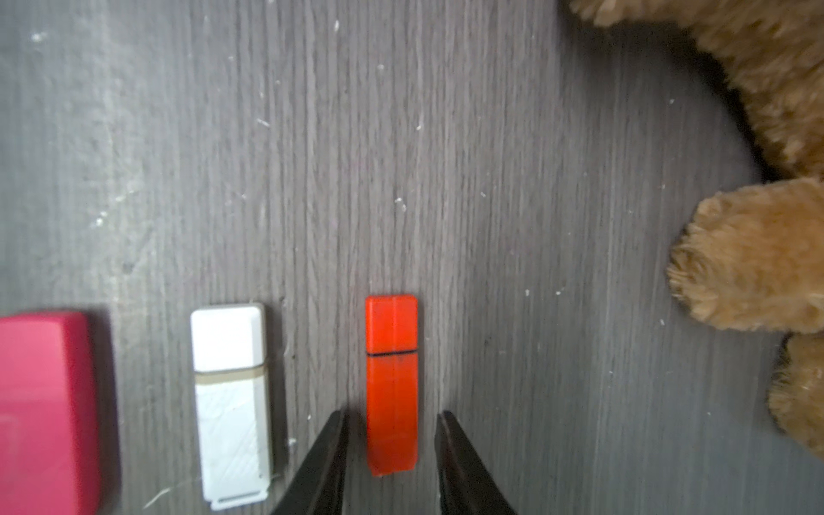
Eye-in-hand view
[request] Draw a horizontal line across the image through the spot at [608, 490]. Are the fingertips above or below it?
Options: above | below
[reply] above
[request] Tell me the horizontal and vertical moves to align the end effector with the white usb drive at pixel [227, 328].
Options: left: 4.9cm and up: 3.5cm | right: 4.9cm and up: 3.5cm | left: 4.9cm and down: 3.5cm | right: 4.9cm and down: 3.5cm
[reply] left: 4.9cm and up: 3.5cm
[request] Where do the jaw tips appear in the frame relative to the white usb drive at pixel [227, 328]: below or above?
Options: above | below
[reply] below
